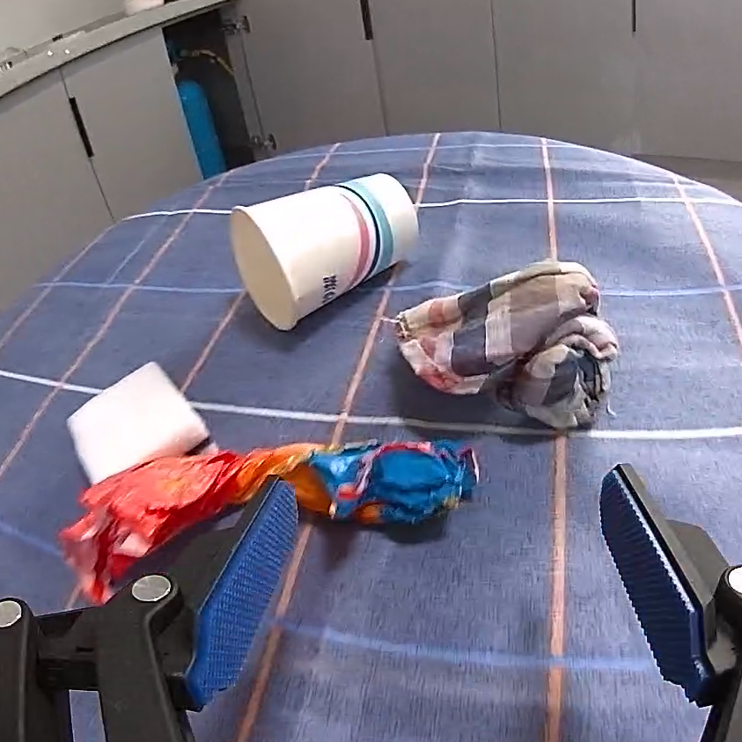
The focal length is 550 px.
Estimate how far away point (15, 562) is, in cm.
16.9
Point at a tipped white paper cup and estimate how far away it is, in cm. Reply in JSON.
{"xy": [323, 247], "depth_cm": 25.4}
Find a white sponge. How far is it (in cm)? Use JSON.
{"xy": [134, 429], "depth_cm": 19.5}
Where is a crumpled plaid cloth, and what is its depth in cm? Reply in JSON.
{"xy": [521, 353], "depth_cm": 18.8}
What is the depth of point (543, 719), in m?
0.124
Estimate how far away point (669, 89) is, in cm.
147.9
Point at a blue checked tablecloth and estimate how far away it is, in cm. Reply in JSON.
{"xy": [451, 643], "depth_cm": 14.6}
